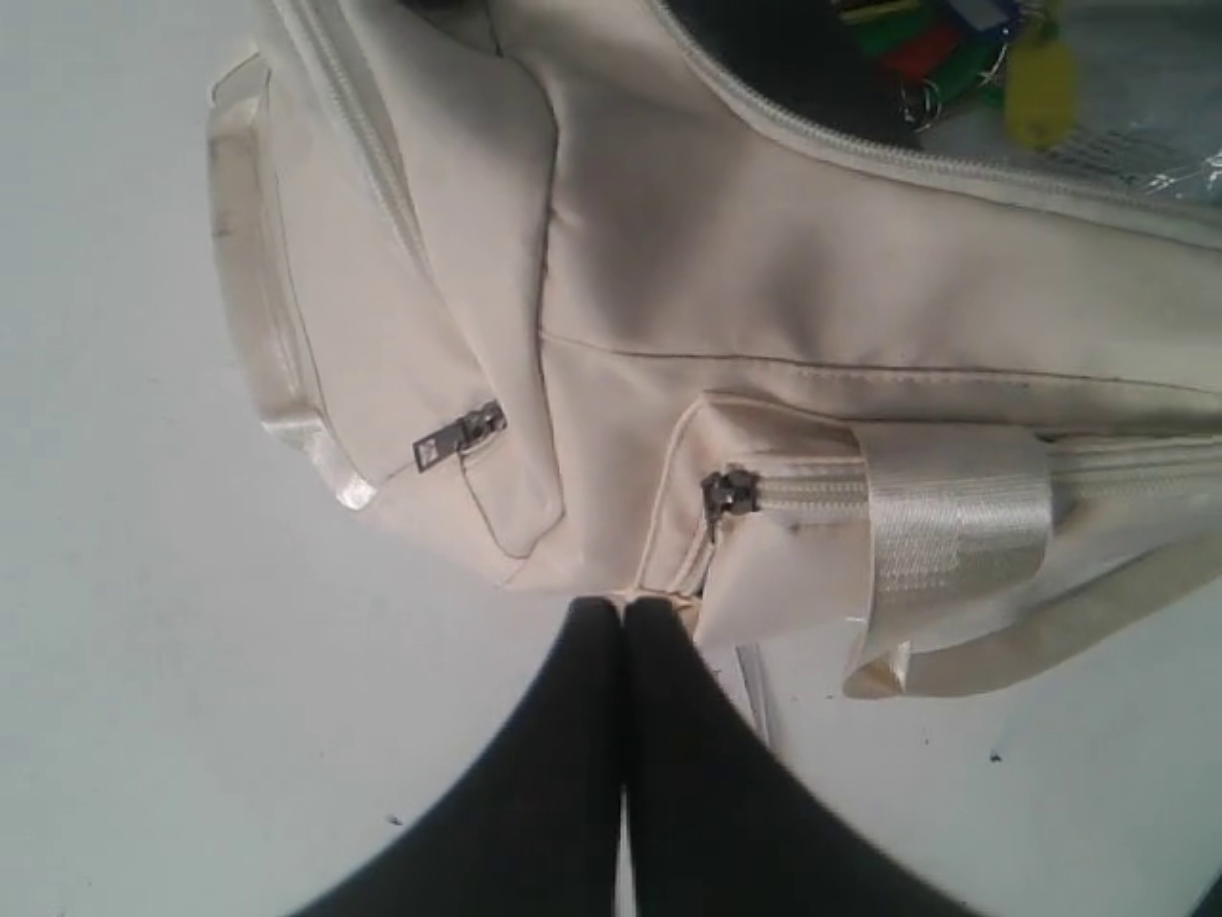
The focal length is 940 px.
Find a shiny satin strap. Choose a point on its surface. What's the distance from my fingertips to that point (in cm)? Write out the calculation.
Where the fingertips would meet: pixel (621, 668), depth ≈ 12.0 cm
Shiny satin strap: pixel (961, 495), depth ≈ 20.1 cm
Ahead = object depth - fingertip depth = 20.1 - 12.0 = 8.1 cm
Right of the fingertips ≈ 7.3 cm
Down from the fingertips ≈ -1.5 cm
Straight-line distance = √(ahead² + right² + down²) = √(8.1² + 7.3² + (-1.5)²) = 11.0 cm
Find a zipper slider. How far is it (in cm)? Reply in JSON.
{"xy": [732, 491], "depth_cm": 20.5}
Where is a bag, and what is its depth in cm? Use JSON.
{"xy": [600, 304], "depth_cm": 20.1}
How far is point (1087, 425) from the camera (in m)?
0.211
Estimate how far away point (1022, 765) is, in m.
0.332
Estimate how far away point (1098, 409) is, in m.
0.210
